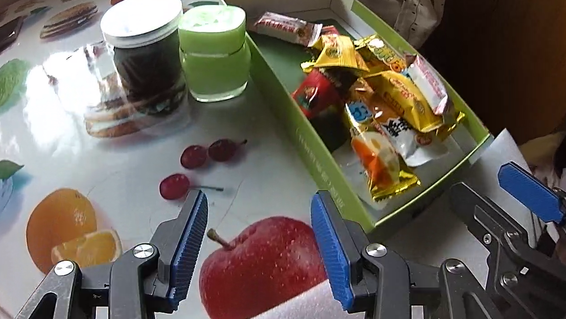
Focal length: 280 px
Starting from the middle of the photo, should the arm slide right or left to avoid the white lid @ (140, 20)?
Right
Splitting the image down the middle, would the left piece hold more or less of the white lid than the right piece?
More
